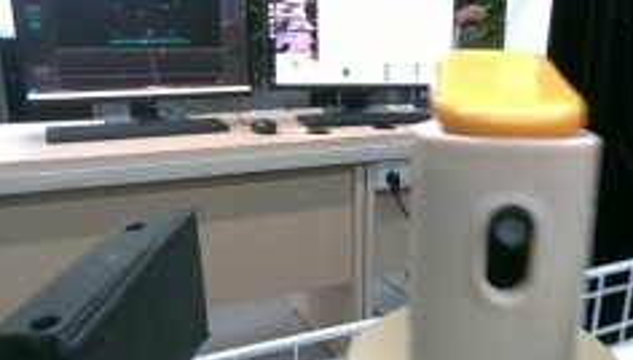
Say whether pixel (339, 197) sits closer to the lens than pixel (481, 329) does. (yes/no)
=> no
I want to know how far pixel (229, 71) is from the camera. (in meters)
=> That's 1.77 m.
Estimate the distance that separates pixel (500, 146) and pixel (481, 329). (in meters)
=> ~0.03 m
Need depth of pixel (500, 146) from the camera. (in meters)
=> Its depth is about 0.09 m.
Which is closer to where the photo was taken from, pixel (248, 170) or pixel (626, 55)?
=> The closer one is pixel (626, 55).
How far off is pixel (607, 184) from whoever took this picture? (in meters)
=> Roughly 1.30 m.
